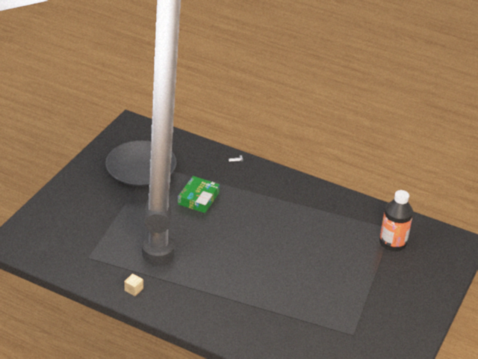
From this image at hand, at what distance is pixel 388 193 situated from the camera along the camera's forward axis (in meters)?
3.90

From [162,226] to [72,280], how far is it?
23.3cm

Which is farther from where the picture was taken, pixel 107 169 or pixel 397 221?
pixel 107 169

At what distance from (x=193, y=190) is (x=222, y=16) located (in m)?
2.58

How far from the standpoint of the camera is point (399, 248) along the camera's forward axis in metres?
2.32

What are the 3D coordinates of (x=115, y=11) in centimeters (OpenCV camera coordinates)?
(-59.1, -80.2, 485.0)

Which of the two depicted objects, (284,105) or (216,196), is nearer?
(216,196)

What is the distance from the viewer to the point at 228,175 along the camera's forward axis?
8.217ft

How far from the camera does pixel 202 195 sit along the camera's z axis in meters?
2.40

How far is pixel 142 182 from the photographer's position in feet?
8.07

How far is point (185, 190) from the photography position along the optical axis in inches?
94.82

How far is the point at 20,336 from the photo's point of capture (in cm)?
327.0

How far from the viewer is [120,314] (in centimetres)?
214.1

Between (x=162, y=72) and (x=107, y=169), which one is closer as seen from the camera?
(x=162, y=72)

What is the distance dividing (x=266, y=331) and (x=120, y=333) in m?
1.27

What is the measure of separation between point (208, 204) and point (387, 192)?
1644 millimetres

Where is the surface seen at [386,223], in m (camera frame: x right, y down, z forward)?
(0.332, 0.098, 2.283)
